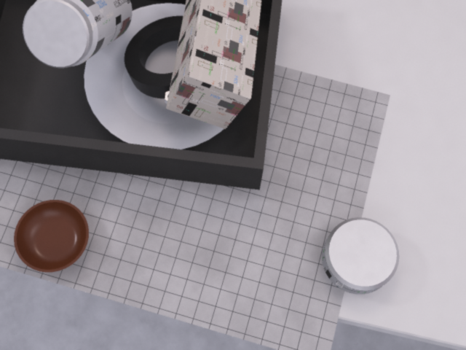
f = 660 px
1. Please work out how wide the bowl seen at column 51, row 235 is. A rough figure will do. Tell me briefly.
Somewhere near 8 centimeters.
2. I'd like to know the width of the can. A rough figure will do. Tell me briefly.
Around 8 centimeters across.
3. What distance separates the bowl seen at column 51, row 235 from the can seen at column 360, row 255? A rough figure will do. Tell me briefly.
Estimated: 36 centimeters.
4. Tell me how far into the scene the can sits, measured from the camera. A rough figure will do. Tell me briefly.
The can sits about 75 centimeters away.
